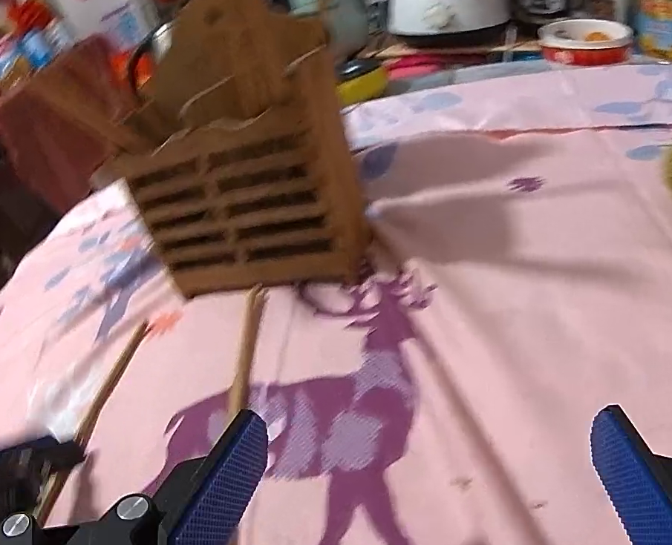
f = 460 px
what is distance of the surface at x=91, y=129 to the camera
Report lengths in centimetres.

The surface at x=91, y=129 sits about 24.9 centimetres away.

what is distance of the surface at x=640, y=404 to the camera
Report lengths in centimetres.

The surface at x=640, y=404 sits about 15.2 centimetres away.

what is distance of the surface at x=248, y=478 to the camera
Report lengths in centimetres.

The surface at x=248, y=478 sits about 10.0 centimetres away.

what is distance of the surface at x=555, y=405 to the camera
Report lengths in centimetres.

The surface at x=555, y=405 sits about 16.7 centimetres away.

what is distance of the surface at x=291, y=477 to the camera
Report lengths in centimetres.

The surface at x=291, y=477 sits about 18.5 centimetres away.

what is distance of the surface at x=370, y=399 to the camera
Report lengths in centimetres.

The surface at x=370, y=399 sits about 20.5 centimetres away.

